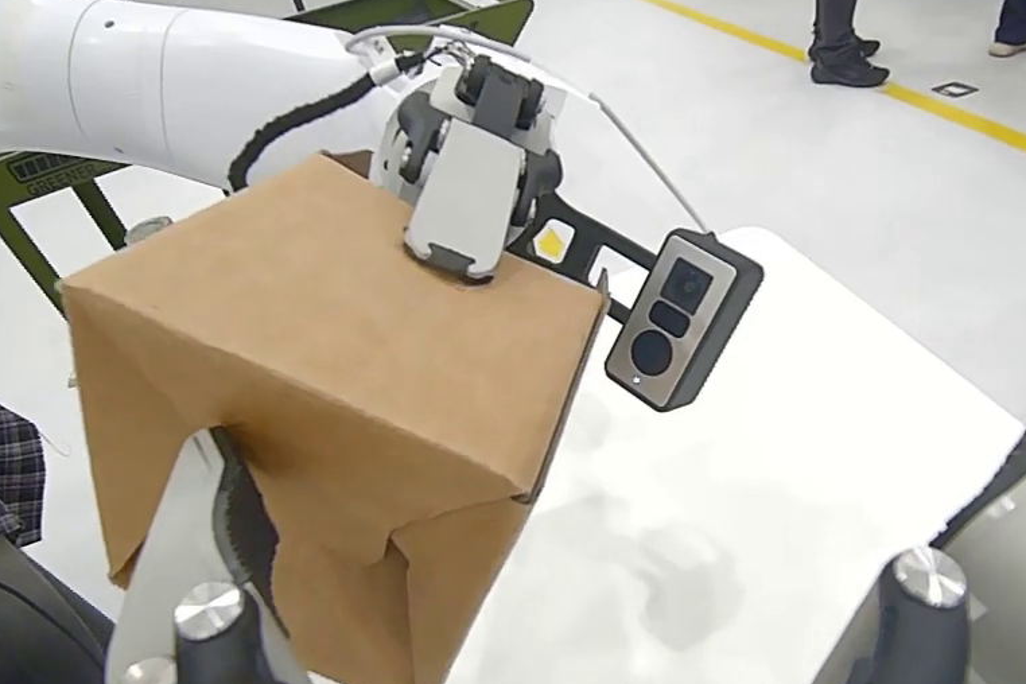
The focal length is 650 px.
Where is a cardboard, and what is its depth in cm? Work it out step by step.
Pixel: (388, 399)
Opposite edges: (63, 297), (528, 507)
Size in the image = sqrt((528 - 63)^2 + (507 - 297)^2) = 510 px
Real size ≈ 8.3 cm
Depth = focal length * real size / size in the image = 650 * 8.3 / 510 = 10.6 cm
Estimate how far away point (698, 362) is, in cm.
25.5
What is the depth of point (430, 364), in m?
0.122
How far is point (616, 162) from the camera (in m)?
1.962
